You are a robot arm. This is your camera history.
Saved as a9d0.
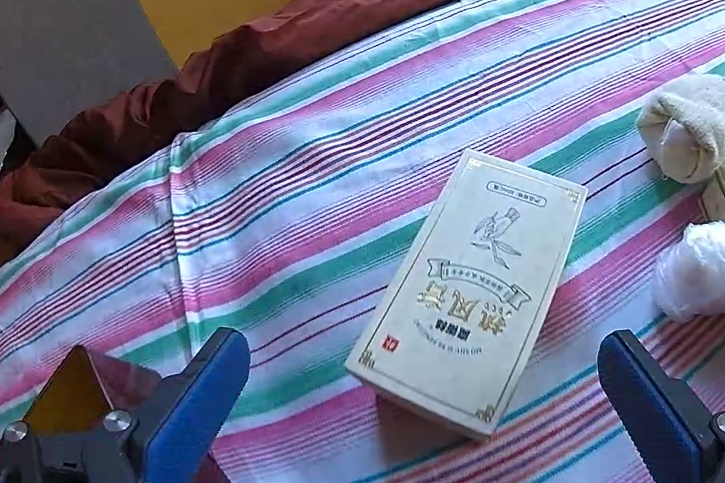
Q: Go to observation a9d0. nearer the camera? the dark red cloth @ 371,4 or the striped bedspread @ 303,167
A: striped bedspread
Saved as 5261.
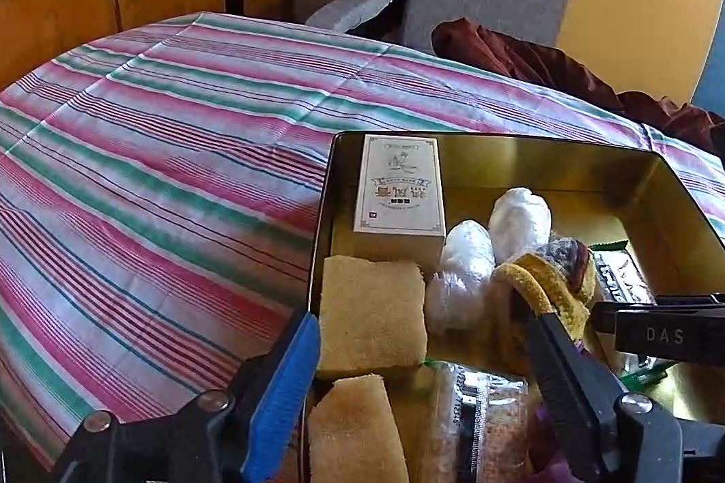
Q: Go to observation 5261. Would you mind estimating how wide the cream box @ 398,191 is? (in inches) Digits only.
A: 2.0
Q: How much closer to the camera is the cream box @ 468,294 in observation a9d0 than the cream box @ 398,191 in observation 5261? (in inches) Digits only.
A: 4.7
